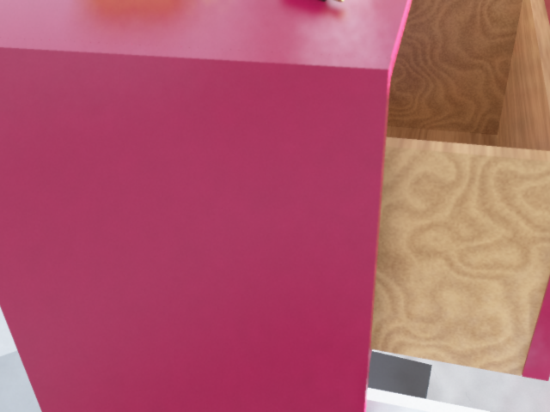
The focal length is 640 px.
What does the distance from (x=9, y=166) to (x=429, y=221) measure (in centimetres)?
20.2

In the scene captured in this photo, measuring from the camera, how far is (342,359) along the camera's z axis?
32.4 cm

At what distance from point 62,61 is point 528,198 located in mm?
202

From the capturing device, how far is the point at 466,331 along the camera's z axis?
1.038 ft

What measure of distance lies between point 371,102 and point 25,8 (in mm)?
187

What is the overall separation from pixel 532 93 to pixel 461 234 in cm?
11.1

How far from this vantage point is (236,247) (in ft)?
0.98

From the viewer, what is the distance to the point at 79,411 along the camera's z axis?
0.42 m

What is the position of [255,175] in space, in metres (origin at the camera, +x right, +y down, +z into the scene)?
(-0.008, -0.013, 0.272)

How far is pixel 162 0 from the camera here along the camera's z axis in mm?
311

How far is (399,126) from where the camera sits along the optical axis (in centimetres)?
53.1

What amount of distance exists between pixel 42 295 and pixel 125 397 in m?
0.09

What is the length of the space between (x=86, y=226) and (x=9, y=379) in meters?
0.77

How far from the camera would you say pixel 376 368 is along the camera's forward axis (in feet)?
1.53

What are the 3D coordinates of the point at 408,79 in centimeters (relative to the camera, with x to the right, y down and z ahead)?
(10.5, -9.9, 50.5)

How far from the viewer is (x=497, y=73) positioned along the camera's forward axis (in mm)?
485

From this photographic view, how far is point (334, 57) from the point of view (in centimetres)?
24.1

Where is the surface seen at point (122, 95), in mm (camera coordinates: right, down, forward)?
(-64, -47, 266)
